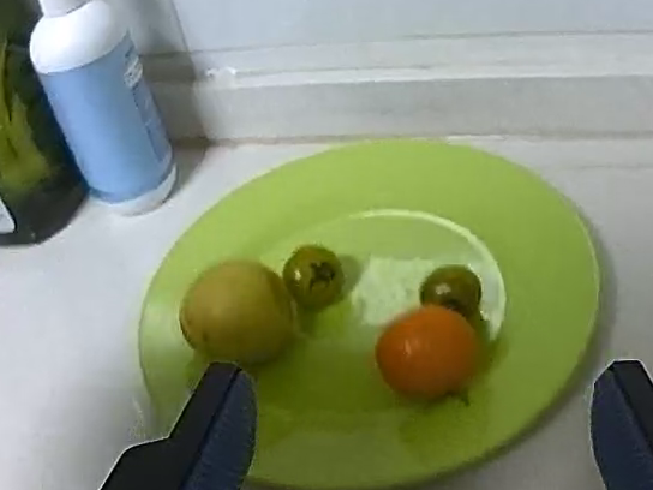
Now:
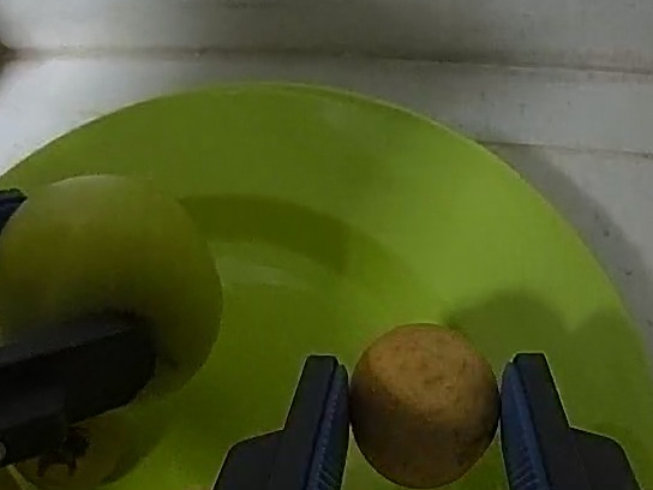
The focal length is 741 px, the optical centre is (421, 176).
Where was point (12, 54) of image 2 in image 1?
[214, 143]
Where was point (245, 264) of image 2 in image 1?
[387, 216]
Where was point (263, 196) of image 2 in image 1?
[396, 185]
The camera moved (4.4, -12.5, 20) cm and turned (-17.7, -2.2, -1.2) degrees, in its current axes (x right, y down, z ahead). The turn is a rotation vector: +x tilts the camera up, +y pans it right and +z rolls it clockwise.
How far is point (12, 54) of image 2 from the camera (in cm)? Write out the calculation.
Match in image 1: (214, 143)
Lens distortion: too large to triangulate
Depth by eye ~ 26.8 cm
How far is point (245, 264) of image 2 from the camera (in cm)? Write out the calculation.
Match in image 1: (387, 216)
Lens distortion: small
With the camera's turn undone = (387, 216) rotated by (17.7, 2.2, 1.2) degrees = (417, -18)
Shift in y = -18 - 264 = -282 px
Pixels from centre = -18 - 176 = -194 px
Depth = (focal length * move down - pixels from centre * move ahead) / shift = (741 * (-12.5) - (-194) * 20) / (-282) = (-9262.5 - (-3880)) / (-282) = -5382.5 / (-282) = 19.1 cm
